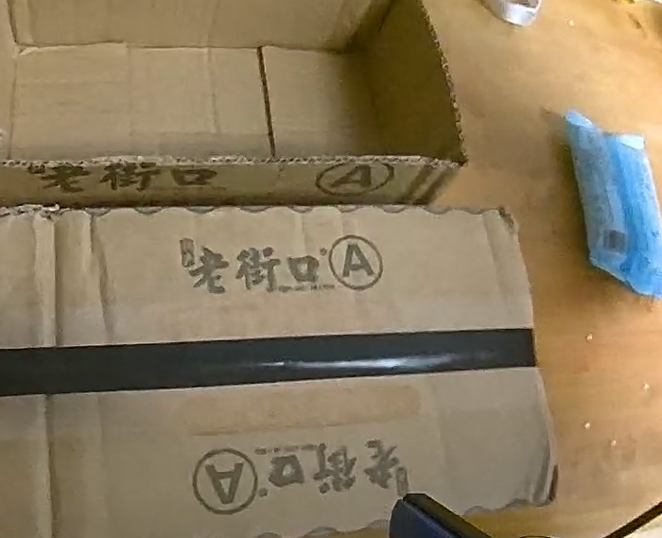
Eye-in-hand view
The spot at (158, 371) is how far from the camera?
roughly 24.1 cm
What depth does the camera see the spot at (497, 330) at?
roughly 29.0 cm
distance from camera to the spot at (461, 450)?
roughly 26.6 cm
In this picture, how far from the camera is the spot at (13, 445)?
roughly 21.4 cm
